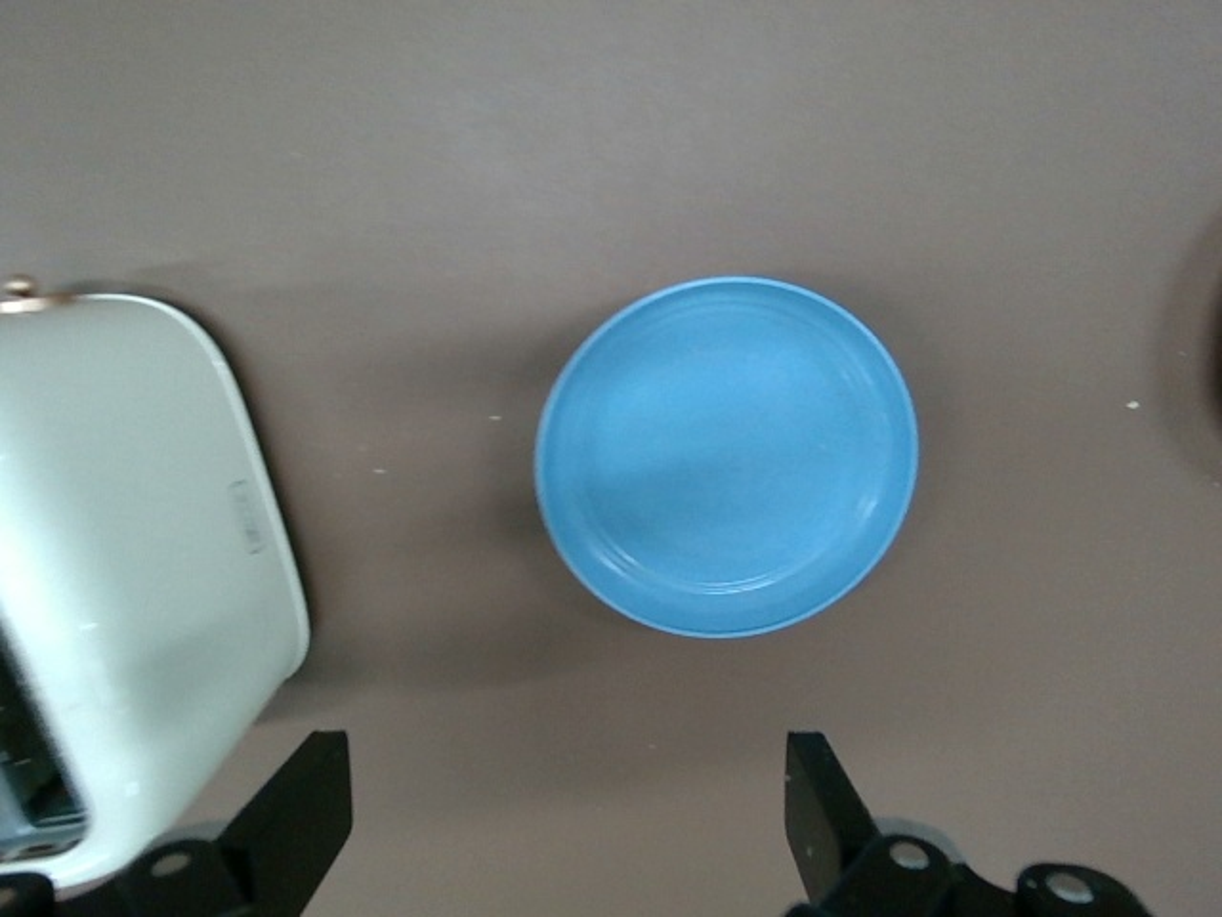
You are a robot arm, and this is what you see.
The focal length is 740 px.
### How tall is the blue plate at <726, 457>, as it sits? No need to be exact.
Around 2 cm

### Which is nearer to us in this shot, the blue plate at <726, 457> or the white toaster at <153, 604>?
The white toaster

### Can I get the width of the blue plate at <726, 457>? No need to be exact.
Around 20 cm

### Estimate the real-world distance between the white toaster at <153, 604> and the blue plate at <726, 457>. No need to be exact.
Around 28 cm

